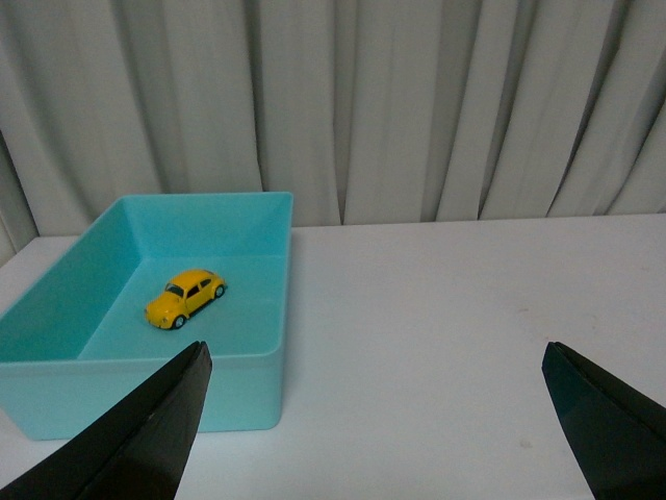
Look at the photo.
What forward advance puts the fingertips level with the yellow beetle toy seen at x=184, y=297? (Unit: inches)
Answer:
11.5 in forward.
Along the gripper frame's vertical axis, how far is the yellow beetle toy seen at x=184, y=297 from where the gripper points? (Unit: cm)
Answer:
It's 19.6 cm down in the gripper's frame.
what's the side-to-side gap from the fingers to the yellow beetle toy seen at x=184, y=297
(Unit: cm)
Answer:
Probably 17.0 cm left.
